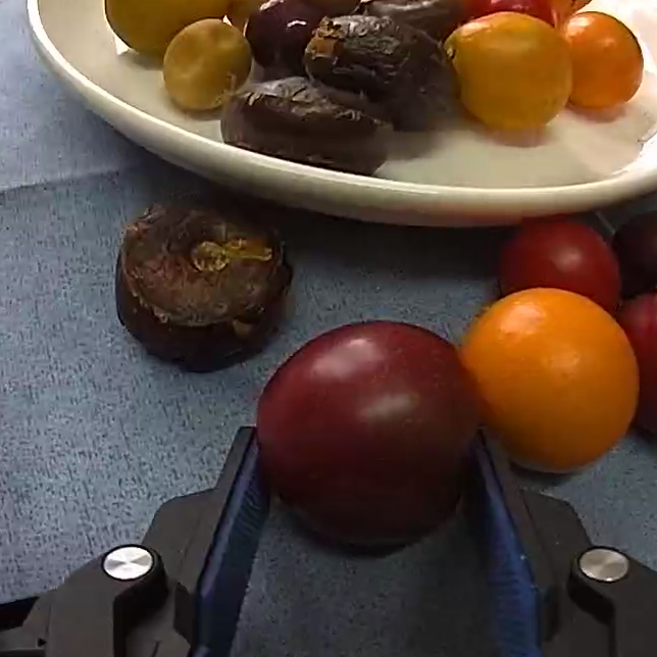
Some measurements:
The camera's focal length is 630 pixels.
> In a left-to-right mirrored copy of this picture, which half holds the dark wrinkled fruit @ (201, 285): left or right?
right
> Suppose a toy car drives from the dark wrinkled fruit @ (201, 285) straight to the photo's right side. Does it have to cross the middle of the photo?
yes
